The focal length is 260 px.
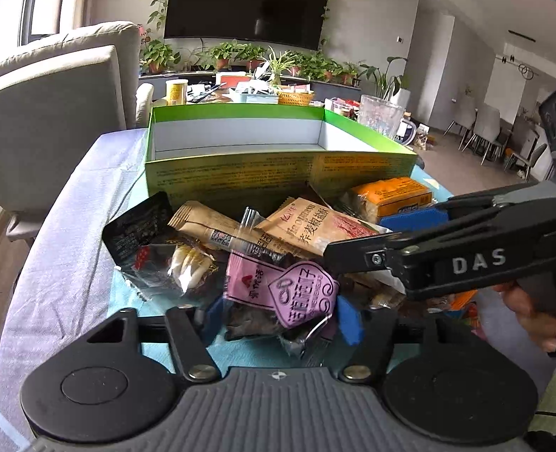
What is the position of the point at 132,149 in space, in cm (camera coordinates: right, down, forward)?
(-21.6, -11.5, 34.0)

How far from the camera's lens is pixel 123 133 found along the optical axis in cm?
38.9

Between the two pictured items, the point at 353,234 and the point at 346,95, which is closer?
the point at 353,234

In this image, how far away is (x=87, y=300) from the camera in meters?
0.144

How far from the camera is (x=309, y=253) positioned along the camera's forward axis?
0.144m

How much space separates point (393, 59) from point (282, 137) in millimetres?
3124

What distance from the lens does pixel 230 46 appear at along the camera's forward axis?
2036 millimetres

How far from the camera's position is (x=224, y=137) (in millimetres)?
364

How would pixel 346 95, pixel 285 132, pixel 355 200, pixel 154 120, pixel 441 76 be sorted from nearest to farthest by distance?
pixel 355 200
pixel 154 120
pixel 285 132
pixel 346 95
pixel 441 76

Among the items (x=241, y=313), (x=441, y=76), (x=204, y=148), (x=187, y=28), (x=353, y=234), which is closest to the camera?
(x=241, y=313)

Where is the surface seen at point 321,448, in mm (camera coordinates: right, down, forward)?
(8, 40, 34)

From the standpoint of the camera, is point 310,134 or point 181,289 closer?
point 181,289

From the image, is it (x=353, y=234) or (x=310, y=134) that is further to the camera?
(x=310, y=134)

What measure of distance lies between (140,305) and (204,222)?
72 millimetres

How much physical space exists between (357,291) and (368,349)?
0.075m

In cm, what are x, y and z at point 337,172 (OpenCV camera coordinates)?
(4.9, -4.5, 21.4)

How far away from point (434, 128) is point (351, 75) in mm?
2170

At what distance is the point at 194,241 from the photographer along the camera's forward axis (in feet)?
0.498

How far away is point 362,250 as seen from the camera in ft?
0.404

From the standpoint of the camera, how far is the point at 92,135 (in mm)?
492

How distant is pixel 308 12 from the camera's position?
6.877ft

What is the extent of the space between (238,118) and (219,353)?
316 mm

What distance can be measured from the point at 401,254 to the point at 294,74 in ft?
9.121
